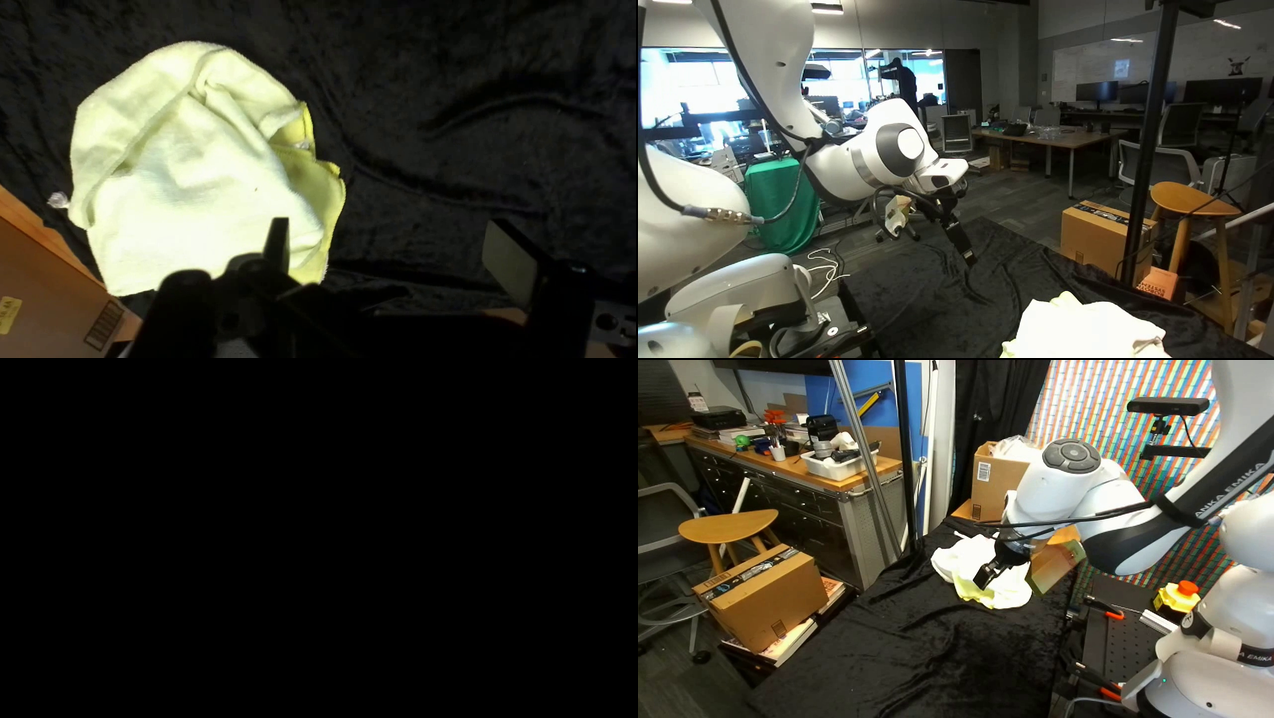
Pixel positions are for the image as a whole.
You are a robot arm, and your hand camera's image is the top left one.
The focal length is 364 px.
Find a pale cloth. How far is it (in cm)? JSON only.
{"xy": [183, 193], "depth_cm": 31.6}
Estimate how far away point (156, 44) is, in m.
0.342
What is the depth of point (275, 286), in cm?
10.5
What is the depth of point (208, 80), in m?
0.308
